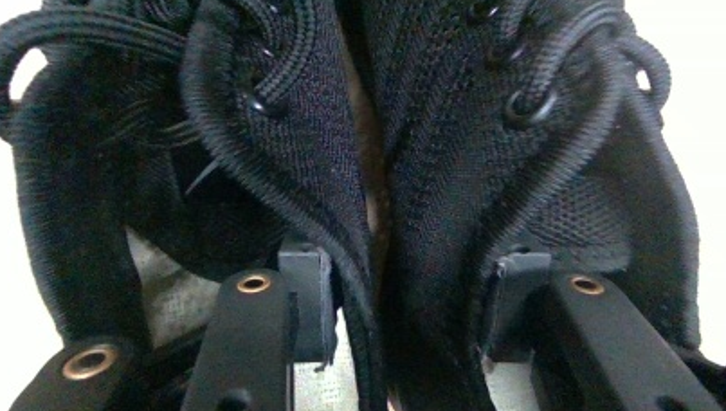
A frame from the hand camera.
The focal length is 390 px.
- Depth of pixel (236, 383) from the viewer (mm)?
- 52 millimetres, roughly.
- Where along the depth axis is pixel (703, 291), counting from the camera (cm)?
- Its depth is about 18.1 centimetres.
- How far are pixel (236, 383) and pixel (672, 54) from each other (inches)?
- Close to 8.8 inches.
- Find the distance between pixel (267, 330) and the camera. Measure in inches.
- Pixel (267, 330) sits about 2.4 inches away.
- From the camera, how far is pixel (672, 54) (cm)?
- 17.9 centimetres or so.
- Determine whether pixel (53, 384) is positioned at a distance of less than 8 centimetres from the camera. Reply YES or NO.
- YES
